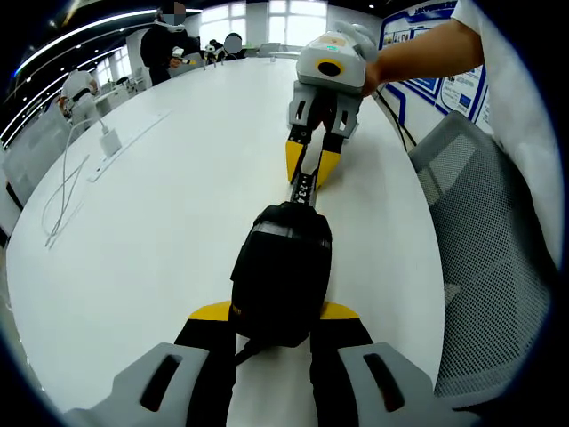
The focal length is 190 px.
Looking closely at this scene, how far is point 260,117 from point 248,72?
63.5 centimetres

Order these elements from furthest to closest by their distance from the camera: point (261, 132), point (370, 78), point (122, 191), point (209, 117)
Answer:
point (209, 117), point (261, 132), point (122, 191), point (370, 78)

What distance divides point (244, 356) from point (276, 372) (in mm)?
28

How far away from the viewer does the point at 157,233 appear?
0.176 m

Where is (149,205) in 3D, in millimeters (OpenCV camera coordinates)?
(-166, -14, 199)

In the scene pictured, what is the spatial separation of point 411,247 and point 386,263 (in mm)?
47

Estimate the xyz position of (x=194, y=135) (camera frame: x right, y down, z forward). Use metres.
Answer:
(-0.158, -0.149, 0.300)

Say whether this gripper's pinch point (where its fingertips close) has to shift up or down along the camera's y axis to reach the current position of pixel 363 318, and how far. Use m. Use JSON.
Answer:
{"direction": "down", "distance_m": 0.030}

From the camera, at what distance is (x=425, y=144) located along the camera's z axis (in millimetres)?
265

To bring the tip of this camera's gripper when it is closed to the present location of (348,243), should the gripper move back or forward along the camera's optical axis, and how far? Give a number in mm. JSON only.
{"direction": "forward", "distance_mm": 65}

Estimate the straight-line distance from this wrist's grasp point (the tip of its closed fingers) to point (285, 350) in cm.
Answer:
4.6

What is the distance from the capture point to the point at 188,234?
0.178 metres

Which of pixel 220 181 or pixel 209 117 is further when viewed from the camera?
pixel 209 117

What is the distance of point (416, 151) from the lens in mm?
288

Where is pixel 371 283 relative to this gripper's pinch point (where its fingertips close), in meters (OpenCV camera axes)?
(0.083, 0.004, 0.039)

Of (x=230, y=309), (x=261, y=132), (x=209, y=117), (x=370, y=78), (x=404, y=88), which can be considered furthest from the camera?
(x=404, y=88)

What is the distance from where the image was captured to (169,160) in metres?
0.255

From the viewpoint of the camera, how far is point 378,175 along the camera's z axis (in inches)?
9.89

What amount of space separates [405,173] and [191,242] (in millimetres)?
331

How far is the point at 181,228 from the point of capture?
0.182 m

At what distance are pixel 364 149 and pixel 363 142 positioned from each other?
0.026 m

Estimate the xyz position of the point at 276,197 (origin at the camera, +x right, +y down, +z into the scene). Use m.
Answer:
(-0.003, -0.021, 0.213)

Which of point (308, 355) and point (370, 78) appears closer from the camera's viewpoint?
point (308, 355)

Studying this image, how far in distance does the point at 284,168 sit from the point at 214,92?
470 millimetres

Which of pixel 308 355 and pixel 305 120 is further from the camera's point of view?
pixel 305 120

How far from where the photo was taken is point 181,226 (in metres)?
0.184

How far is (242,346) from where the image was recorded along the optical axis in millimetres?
118
